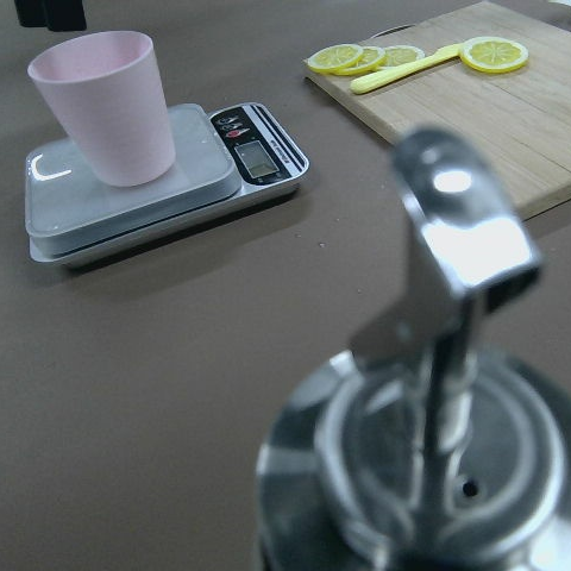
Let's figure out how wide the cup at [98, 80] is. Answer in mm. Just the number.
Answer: 64
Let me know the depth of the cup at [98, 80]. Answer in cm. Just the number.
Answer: 32.0
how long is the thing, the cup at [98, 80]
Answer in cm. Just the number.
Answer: 10.2
